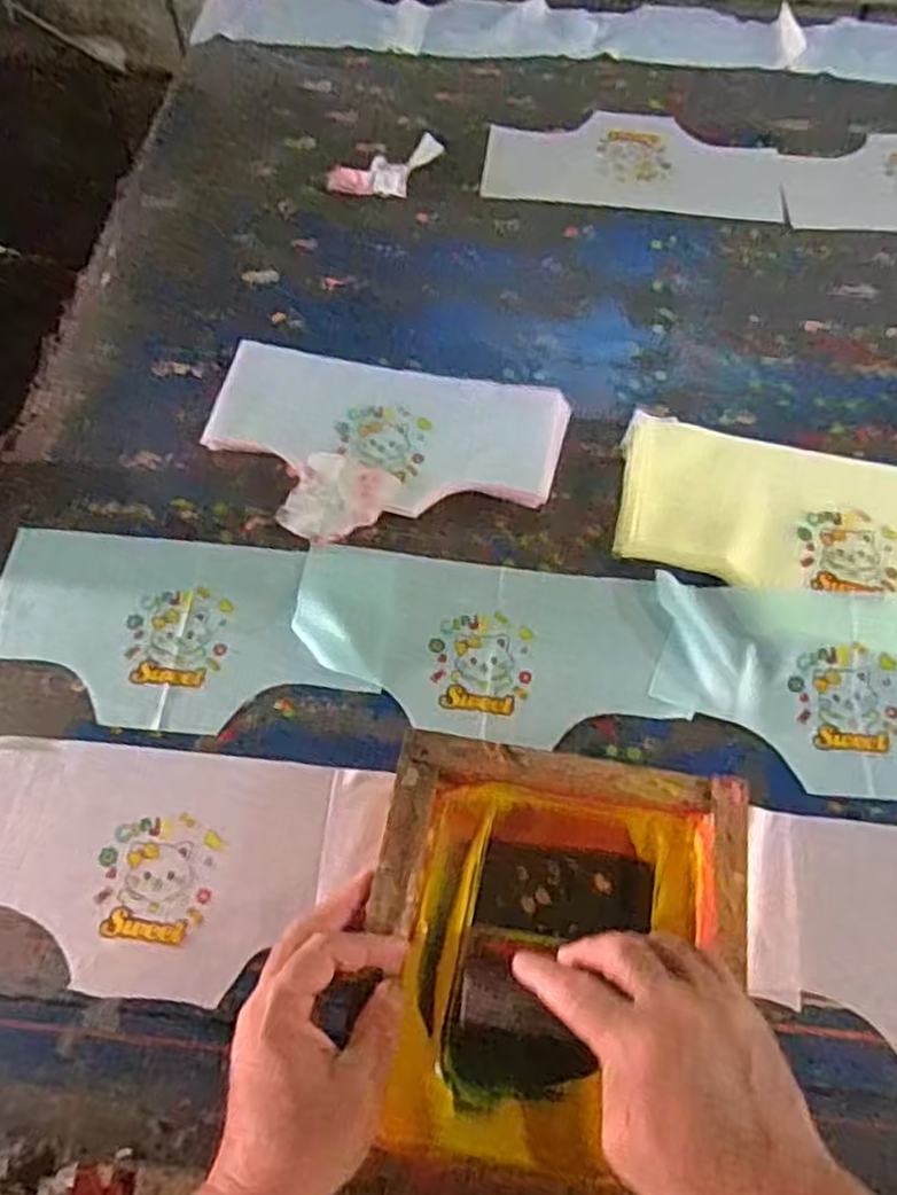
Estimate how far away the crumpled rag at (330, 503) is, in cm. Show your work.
Endpoints: (354, 457), (310, 543)
Actual size ≈ 7.6 cm
Size in pixels = √((354 - 310)² + (543 - 457)²) = 97 px
Focal length ≈ 830 px
Depth = focal length × actual size / size in pixels = 830 × 7.6 / 97 = 65.0 cm
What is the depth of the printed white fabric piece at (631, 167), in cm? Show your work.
Endpoints: (486, 150), (781, 175)
Actual size ≈ 31.3 cm
Size in pixels = √((781 - 486)² + (175 - 150)²) = 296 px
Depth = focal length × actual size / size in pixels = 830 × 31.3 / 296 = 87.8 cm
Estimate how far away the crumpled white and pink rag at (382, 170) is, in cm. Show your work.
Endpoints: (327, 190), (444, 146)
Actual size ≈ 12.9 cm
Size in pixels = √((444 - 327)² + (190 - 146)²) = 125 px
Depth = focal length × actual size / size in pixels = 830 × 12.9 / 125 = 85.7 cm
